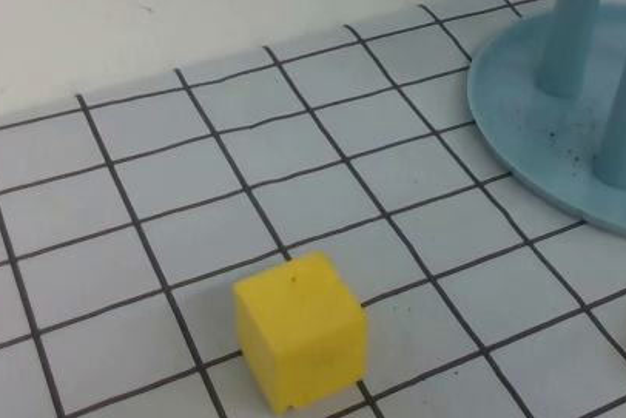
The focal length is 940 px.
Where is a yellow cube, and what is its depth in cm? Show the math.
Position in the image: (301, 318)
Edges: (274, 269), (330, 392)
Size in pixels = √((330 - 274)² + (392 - 269)²) = 135 px
True size ≈ 5.0 cm
Distance from the camera = focal length · true size / size in pixels = 940 · 5.0 / 135 = 34.8 cm
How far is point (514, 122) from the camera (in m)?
0.482
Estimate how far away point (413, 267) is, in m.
0.407
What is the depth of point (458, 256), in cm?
41.3
